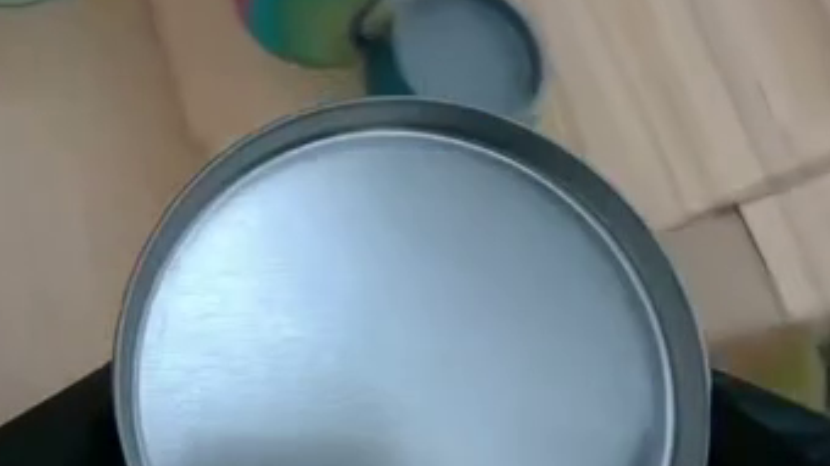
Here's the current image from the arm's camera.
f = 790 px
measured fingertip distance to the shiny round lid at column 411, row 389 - 0.018 meters
